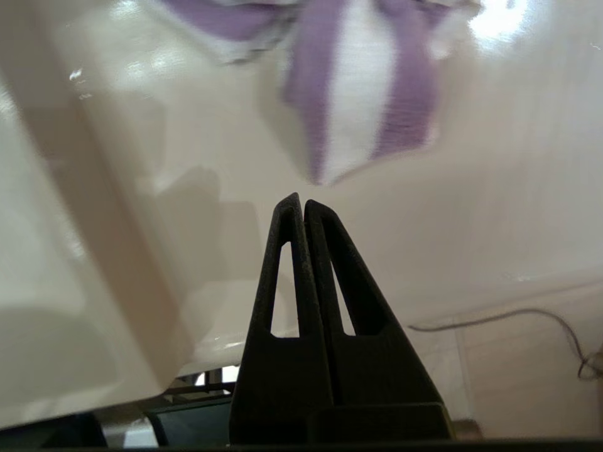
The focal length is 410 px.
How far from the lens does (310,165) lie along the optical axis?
245mm

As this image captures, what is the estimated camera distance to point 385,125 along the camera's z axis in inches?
9.21

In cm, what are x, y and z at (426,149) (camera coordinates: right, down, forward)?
(7.1, -4.4, 23.7)

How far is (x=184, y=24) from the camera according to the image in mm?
223

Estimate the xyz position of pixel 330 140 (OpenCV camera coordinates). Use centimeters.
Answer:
(1.6, -5.0, 23.8)

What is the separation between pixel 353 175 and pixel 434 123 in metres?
0.053

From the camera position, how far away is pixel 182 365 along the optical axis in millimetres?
284

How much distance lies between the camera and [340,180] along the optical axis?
248 mm

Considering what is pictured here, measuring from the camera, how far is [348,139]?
23.7 centimetres

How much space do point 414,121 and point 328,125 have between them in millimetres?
48

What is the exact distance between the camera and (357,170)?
24.4 centimetres

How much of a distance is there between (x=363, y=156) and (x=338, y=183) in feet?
0.073

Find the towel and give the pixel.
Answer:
(350, 94)

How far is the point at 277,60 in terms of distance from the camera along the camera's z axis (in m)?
0.220
